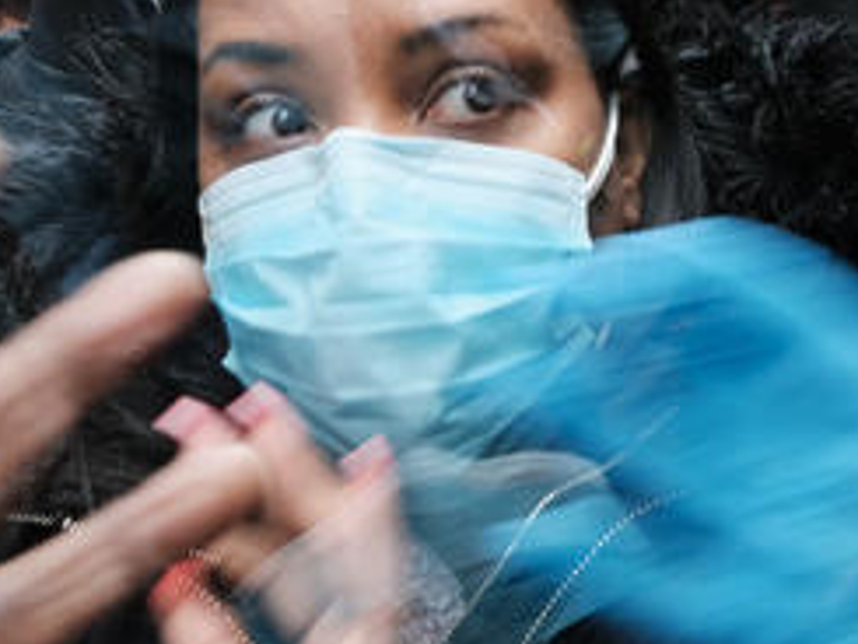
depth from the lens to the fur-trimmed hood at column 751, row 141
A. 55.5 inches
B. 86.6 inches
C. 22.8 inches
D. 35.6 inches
D
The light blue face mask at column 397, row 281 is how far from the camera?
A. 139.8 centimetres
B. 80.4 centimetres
B
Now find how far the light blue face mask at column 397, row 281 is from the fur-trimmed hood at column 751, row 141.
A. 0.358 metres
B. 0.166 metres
B
